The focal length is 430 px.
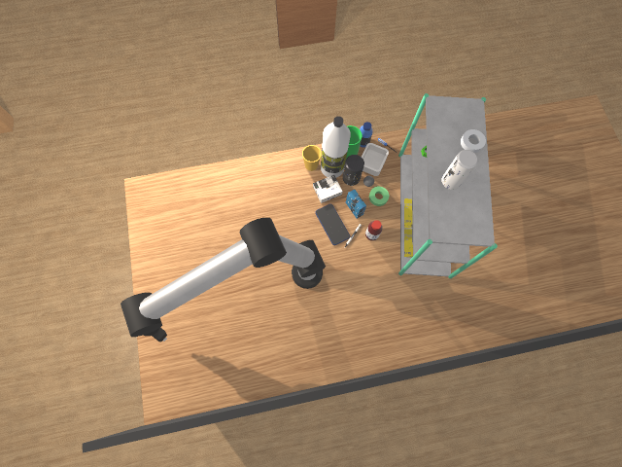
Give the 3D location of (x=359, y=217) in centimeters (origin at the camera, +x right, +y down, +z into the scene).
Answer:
(17.2, -5.7, 155.2)

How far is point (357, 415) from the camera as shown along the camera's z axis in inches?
86.57

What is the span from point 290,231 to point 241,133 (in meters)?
1.373

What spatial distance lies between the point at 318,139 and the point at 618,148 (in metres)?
1.561

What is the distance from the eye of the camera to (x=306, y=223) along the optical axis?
1543 mm

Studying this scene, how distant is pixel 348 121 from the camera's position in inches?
108.18

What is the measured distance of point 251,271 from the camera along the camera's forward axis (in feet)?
4.868

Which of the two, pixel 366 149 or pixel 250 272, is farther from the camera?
pixel 366 149

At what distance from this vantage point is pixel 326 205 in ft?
5.110

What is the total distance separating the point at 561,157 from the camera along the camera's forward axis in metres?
1.644

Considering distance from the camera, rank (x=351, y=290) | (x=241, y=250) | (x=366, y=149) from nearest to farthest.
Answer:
(x=241, y=250) < (x=351, y=290) < (x=366, y=149)

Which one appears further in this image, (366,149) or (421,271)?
(366,149)

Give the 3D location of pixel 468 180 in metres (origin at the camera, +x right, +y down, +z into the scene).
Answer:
(0.438, -0.147, 1.201)

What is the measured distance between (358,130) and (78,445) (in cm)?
201.6

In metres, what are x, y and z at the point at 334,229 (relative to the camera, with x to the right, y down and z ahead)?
(0.084, -0.015, 1.529)

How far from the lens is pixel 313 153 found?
1.581 m

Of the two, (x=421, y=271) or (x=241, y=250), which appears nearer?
(x=241, y=250)

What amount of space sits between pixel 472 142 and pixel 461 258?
344mm

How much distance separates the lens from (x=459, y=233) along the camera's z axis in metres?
1.152

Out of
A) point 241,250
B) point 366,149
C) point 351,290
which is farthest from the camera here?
point 366,149

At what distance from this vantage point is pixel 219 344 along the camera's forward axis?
4.611 feet

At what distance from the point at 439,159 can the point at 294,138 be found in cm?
159.7

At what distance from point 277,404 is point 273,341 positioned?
16.13 inches
